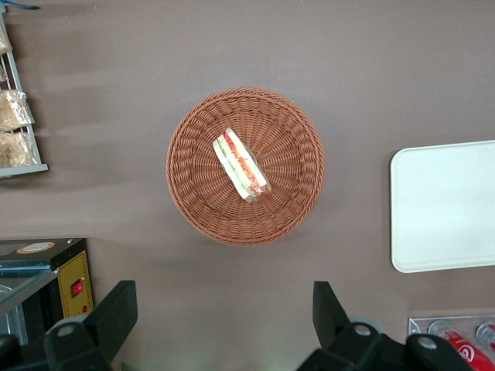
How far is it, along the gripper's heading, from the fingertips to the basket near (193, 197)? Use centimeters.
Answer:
43.3 centimetres
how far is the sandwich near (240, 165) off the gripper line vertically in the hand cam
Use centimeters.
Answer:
up: 3.4 centimetres
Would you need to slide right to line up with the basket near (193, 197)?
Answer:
no
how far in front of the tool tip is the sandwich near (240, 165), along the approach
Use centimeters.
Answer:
35.5 centimetres
